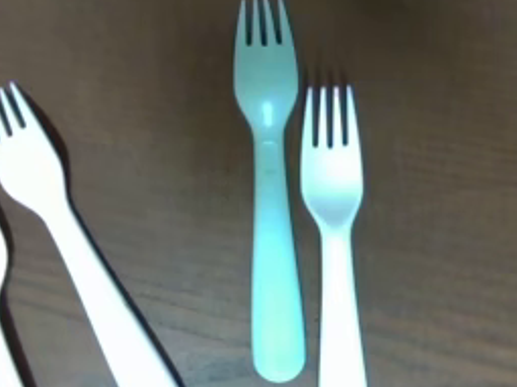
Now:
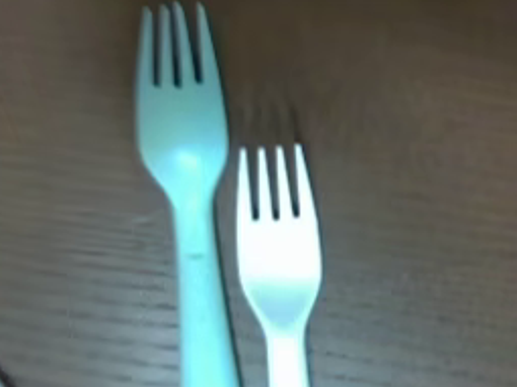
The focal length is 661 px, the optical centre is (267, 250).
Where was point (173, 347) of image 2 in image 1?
[247, 249]
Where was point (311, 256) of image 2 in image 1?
[355, 175]
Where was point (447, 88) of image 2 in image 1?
[452, 59]
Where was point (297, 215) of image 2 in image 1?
[345, 144]
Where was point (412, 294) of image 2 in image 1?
[430, 212]
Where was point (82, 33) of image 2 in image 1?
[195, 14]
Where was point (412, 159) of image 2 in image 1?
[428, 109]
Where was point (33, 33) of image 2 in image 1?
[160, 13]
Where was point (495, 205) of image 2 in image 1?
[490, 145]
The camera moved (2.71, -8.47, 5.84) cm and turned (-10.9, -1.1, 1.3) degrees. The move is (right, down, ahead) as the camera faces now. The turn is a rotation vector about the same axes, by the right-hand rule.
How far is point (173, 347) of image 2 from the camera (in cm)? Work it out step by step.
Match in image 1: (247, 249)
Lens distortion: small
Corrected for the turn = (247, 249) rotated by (10.9, 1.1, -1.3) degrees = (258, 122)
Disparity in y = 122 - 347 = -225 px
Pixels from centre = 122 - 250 = -128 px
Depth = (focal length · move down - pixels from centre · move ahead) / disparity = (661 · (-8.47) - (-128) · 5.84) / (-225) = (-5598.67 - (-747.52)) / (-225) = -4851.15 / (-225) = 21.6 cm
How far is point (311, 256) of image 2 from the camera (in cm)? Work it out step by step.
Match in image 1: (355, 175)
Lens distortion: small
Corrected for the turn = (355, 175) rotated by (10.9, 1.1, -1.3) degrees = (369, 41)
Disparity in y = 41 - 256 = -215 px
Pixels from centre = 41 - 250 = -209 px
Depth = (focal length · move down - pixels from centre · move ahead) / disparity = (661 · (-8.47) - (-209) · 5.84) / (-215) = (-5598.67 - (-1220.56)) / (-215) = -4378.11 / (-215) = 20.4 cm
